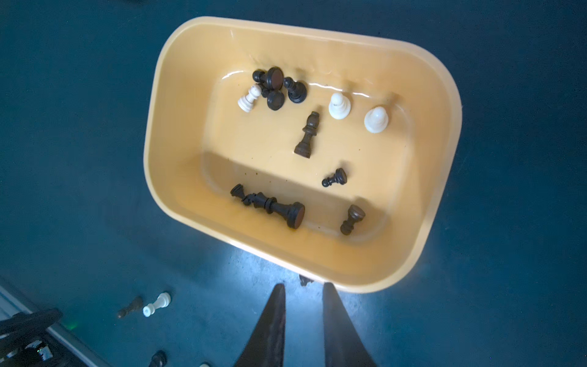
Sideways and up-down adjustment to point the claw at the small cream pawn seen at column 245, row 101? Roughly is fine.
left by 0.06m / up by 0.06m
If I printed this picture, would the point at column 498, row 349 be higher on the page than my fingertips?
no
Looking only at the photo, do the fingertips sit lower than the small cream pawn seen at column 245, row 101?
yes
